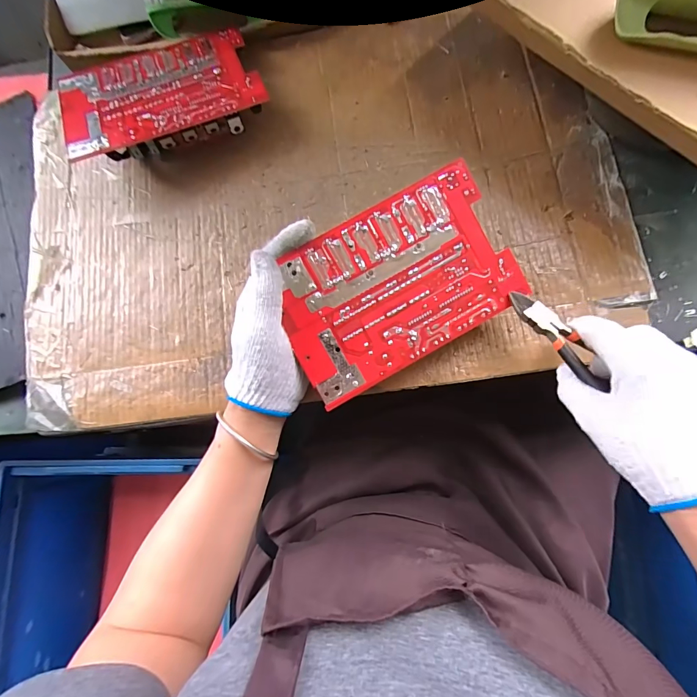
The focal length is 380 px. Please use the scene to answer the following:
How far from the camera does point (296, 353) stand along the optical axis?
0.306 meters

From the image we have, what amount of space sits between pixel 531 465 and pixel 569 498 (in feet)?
0.327

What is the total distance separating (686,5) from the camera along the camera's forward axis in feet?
0.926

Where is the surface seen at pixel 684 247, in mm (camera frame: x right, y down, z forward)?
(308, -93, 344)

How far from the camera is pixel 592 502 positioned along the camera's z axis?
47.0 cm

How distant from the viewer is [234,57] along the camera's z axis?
15.16 inches

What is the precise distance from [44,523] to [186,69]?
708 mm

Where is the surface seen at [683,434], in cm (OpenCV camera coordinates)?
(20.7, 5.3, 23.2)

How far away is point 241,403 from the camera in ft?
0.975

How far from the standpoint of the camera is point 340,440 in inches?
18.26

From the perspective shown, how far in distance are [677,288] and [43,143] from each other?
66.0cm

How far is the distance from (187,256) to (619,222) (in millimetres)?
421

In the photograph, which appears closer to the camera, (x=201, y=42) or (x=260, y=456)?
(x=260, y=456)

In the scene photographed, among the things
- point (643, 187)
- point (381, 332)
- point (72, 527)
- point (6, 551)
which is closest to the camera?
point (381, 332)

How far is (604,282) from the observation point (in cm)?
34.4

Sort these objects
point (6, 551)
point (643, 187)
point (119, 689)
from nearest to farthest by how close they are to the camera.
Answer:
1. point (119, 689)
2. point (643, 187)
3. point (6, 551)

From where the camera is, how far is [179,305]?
377 mm

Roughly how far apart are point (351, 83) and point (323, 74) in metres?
0.033

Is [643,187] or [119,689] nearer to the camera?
[119,689]

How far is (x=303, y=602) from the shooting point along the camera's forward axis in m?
0.199

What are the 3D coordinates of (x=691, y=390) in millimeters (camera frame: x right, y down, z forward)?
(221, 27, 241)

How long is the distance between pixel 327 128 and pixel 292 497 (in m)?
0.414

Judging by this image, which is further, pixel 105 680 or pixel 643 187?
pixel 643 187
